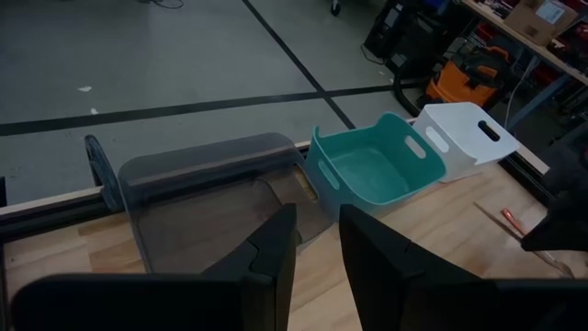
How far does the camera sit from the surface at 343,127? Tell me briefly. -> Maybe 2.05 meters.
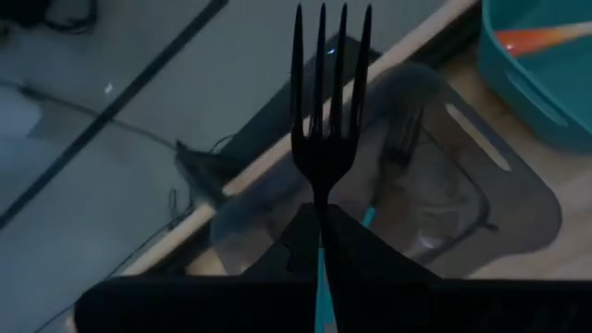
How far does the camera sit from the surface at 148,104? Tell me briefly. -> Maybe 1.41 meters.
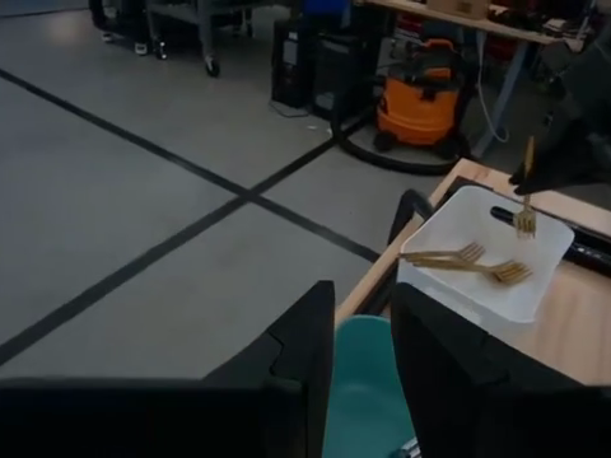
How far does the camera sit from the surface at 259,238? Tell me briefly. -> Maybe 1.84 meters.
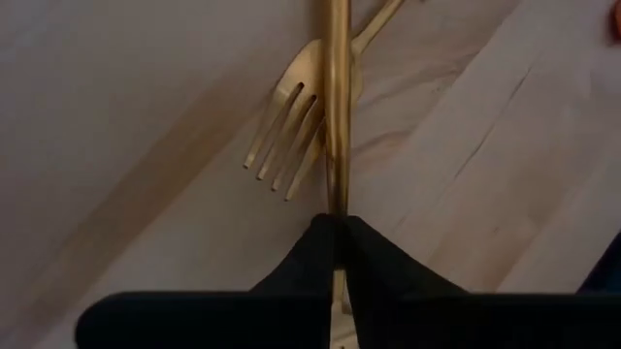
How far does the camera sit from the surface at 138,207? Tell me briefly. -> Maybe 0.07 meters.
